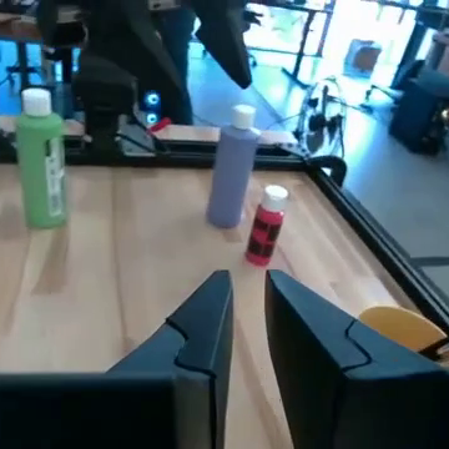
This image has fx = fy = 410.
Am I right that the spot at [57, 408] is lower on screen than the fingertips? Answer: Yes.
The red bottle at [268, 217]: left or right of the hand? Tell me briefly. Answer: right
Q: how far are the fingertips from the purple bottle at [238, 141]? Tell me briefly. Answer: Approximately 40.8 cm.
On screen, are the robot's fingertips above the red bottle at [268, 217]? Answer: No.
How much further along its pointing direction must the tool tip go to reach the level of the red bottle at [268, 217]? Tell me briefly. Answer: Approx. 35.2 cm.
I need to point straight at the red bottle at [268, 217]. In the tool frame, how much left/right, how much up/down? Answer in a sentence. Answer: Move 4.7 cm right and 10.9 cm down.
